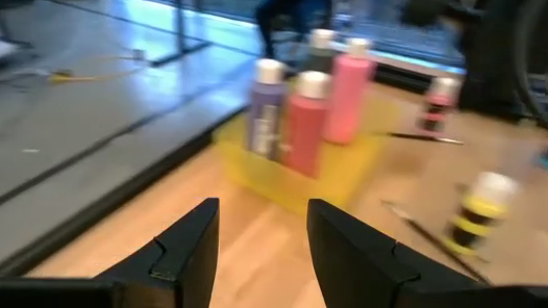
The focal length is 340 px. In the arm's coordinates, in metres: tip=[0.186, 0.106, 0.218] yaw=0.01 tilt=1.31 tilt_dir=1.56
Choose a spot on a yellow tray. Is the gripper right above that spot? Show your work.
Yellow tray: pixel (280, 183)
Spot straight below the gripper: below the image
Gap right in the image ~ 0.060 m
Gap up in the image ~ 0.239 m
Image right, in the arm's axes = (cos(yaw), sin(yaw)) = (cos(0.01), sin(0.01)) = (1.000, 0.010)
Image up, in the arm's axes = (-sin(yaw), cos(yaw)) = (-0.010, 1.000)
Move = gap right * image right + gap up * image up = 0.060 * (1.000, 0.010) + 0.239 * (-0.010, 1.000) = (0.058, 0.240) m
Goal = tip + move = (0.186, 0.106) + (0.058, 0.240) = (0.244, 0.346) m
Length of the move = sqrt(0.058**2 + 0.240**2) = 0.247 m
Lined up (within 0.02 m)? 0.247 >= 0.02, so no
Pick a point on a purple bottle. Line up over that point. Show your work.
Purple bottle: pixel (268, 92)
Spot straight below the gripper: below the image
Gap right in the image ~ 0.039 m
Gap up in the image ~ 0.291 m
Image right, in the arm's axes = (cos(yaw), sin(yaw)) = (cos(0.01), sin(0.01)) = (1.000, 0.010)
Image up, in the arm's axes = (-sin(yaw), cos(yaw)) = (-0.010, 1.000)
Move = gap right * image right + gap up * image up = 0.039 * (1.000, 0.010) + 0.291 * (-0.010, 1.000) = (0.036, 0.291) m
Goal = tip + move = (0.186, 0.106) + (0.036, 0.291) = (0.222, 0.397) m
Length of the move = sqrt(0.036**2 + 0.291**2) = 0.293 m
Already lined up (within 0.02 m)? 0.293 >= 0.02, so no
